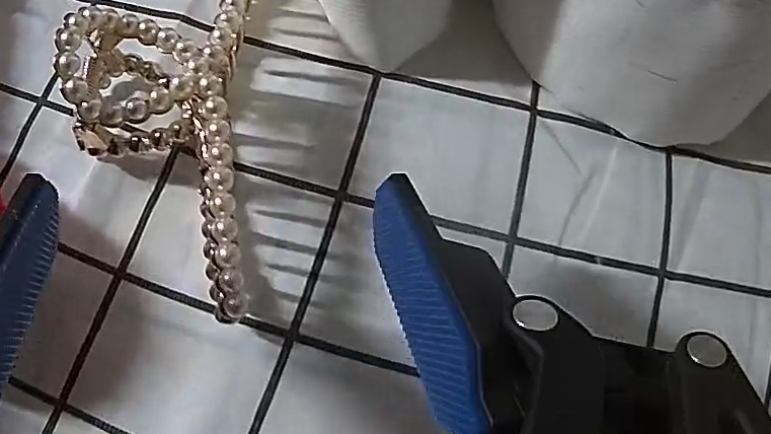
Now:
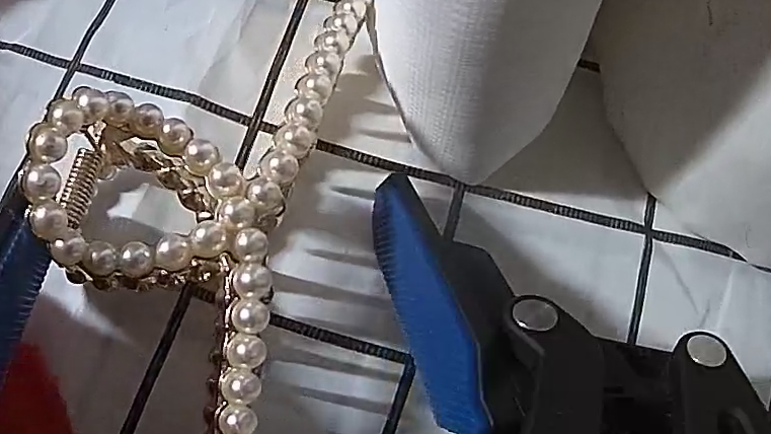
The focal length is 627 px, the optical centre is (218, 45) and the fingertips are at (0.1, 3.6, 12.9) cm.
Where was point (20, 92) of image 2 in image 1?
[46, 34]
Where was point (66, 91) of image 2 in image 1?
[83, 12]
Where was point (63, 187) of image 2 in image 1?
[83, 77]
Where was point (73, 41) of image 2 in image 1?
out of view
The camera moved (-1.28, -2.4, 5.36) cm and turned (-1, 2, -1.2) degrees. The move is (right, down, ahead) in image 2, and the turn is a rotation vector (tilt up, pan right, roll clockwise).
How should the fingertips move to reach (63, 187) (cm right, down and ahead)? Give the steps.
Match in image 1: (83, 77)
Lens distortion: small
With the camera's turn undone = (83, 77) rotated by (1, -2, 1.2) degrees = (59, 63)
Shift in y = 63 - 187 = -124 px
Pixels from centre = 63 - 45 = 18 px
Depth = (focal length * move down - pixels from centre * move ahead) / shift = (627 * (-2.4) - 18 * 5.36) / (-124) = (-1504.8 - 96.48) / (-124) = -1601.28 / (-124) = 12.9 cm
Right of the camera = (x - centre x) * depth / focal length = (63 - 218) * 12.9 / 627 = -3.2 cm
Down from the camera = (y - centre y) * depth / focal length = (187 - 45) * 12.9 / 627 = 2.9 cm
From the fingertips = (right, down, depth) - fingertips = (-3.2, 2.9, 12.9) - (0.1, 3.6, 12.9) = (-3.3, -0.7, 0.0) cm
Between the fingers? maybe
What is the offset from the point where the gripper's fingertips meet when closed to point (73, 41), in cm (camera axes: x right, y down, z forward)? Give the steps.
Match in image 1: out of view, so can't triangulate
Depth ~ 15.5 cm
Right of the camera = (x - centre x) * depth / focal length = (73 - 218) * 15.5 / 627 = -3.6 cm
Down from the camera = (y - centre y) * depth / focal length = (41 - 45) * 15.5 / 627 = -0.1 cm
From the fingertips = (right, down, depth) - fingertips = (-3.6, -0.1, 15.5) - (0.1, 3.6, 12.9) = (-3.7, -3.7, 2.6) cm
Between the fingers? no
